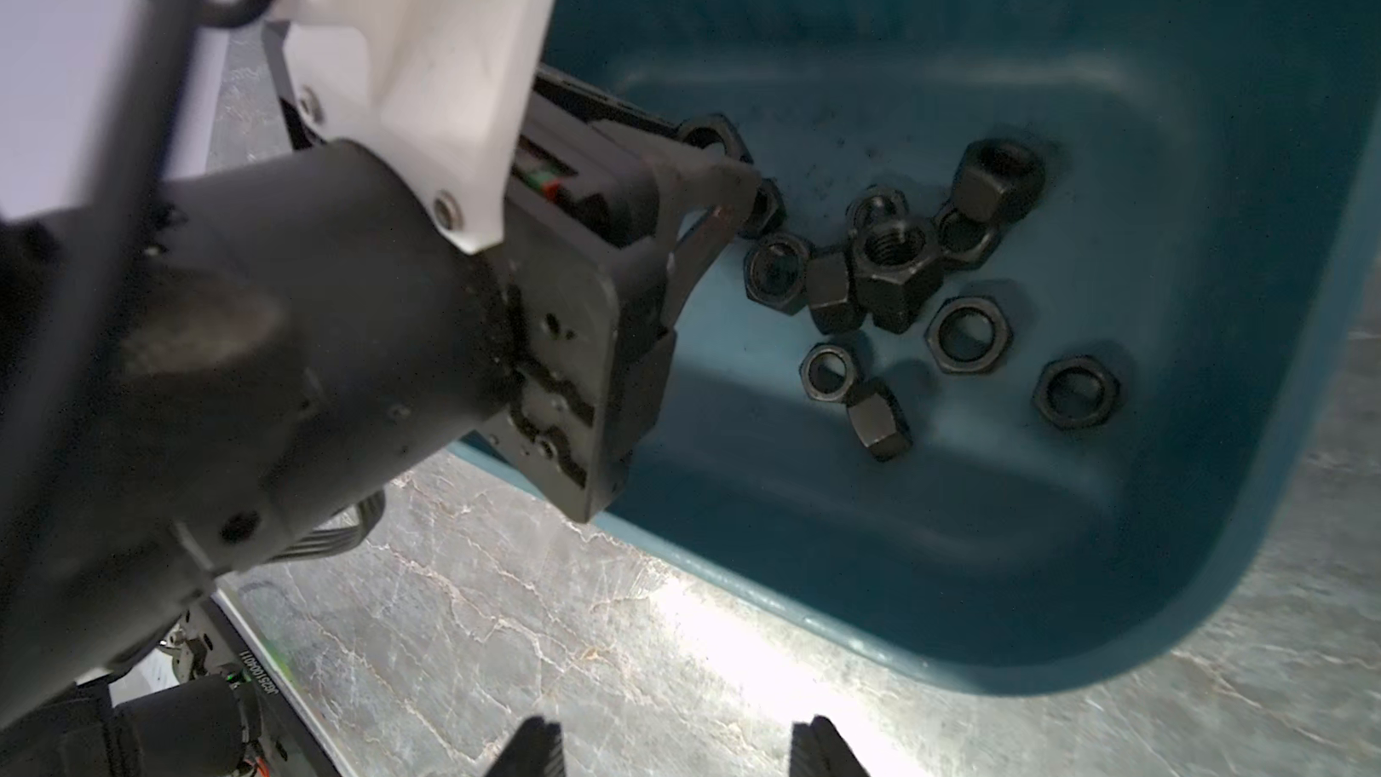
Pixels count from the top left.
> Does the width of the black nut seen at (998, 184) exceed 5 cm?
no
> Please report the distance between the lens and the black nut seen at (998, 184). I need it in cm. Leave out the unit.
15.2
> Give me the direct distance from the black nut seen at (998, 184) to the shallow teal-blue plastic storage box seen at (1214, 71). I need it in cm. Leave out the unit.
4.6
